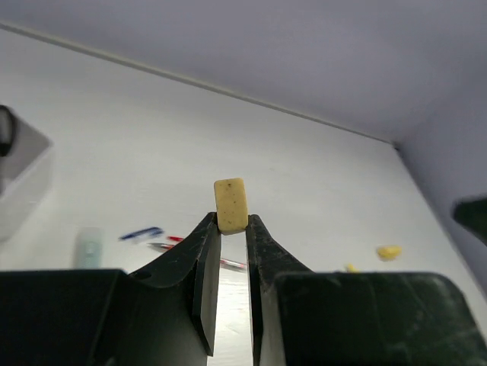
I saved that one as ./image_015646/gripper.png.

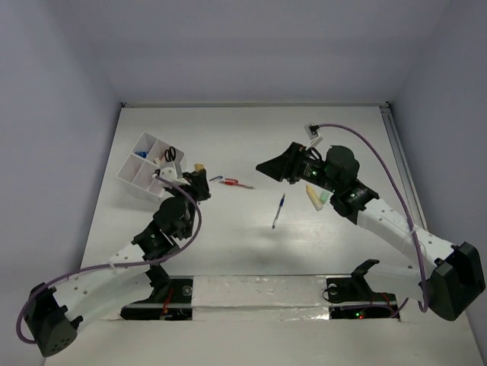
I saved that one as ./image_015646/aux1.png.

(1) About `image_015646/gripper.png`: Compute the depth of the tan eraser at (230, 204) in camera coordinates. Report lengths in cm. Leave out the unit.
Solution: 13.3
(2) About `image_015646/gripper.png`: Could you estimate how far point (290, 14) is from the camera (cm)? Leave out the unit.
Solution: 57.2
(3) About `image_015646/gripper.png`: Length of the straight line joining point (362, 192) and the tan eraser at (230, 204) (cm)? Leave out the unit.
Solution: 59.4
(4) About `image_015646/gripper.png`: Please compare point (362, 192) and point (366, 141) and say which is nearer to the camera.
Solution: point (362, 192)
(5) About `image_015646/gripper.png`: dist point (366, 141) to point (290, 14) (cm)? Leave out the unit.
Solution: 41.9
